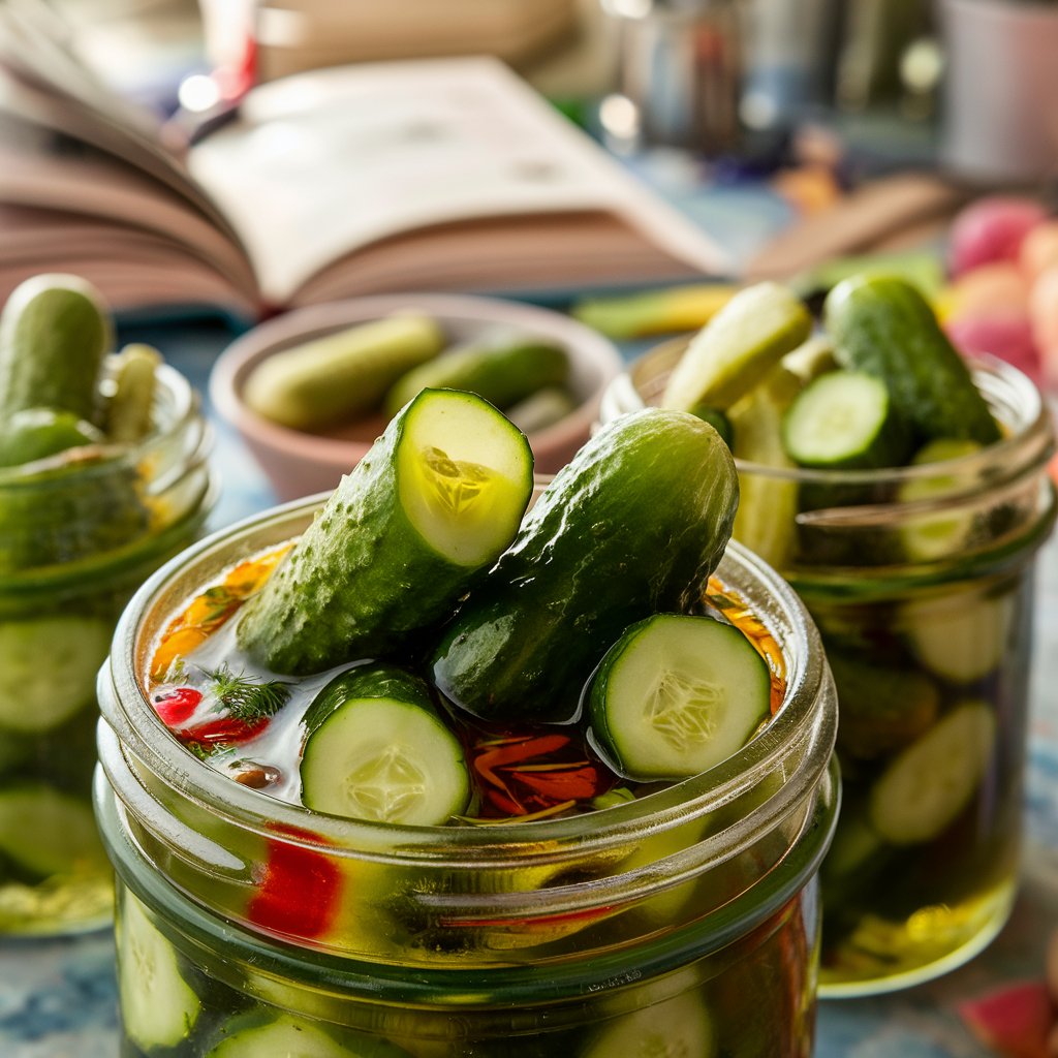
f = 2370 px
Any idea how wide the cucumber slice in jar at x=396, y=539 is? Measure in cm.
2.4
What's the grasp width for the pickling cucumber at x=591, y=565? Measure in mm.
24
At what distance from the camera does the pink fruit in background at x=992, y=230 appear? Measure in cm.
75.3
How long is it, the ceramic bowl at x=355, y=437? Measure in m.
0.107
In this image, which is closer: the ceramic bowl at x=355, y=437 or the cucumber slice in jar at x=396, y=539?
cucumber slice in jar
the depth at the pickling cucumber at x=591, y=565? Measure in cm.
35.7
